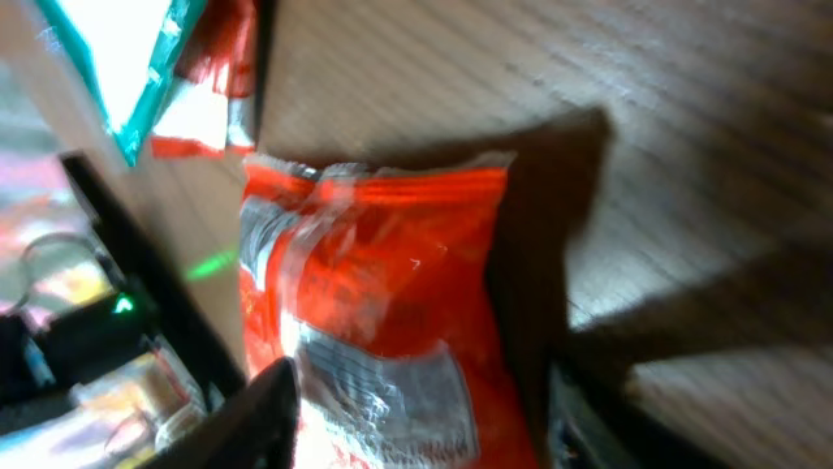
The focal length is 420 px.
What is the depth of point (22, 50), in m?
0.426
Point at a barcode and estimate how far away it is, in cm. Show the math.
Location: (264, 216)
Edge pixels: (243, 266), (275, 203)
Size in the image = √((275 - 243)² + (266 - 203)²) = 71 px
Actual size ≈ 2.0 cm
Distance = focal length · actual size / size in the image = 420 · 2.0 / 71 = 11.8 cm
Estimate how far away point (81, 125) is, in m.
0.374
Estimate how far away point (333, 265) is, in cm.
8.4
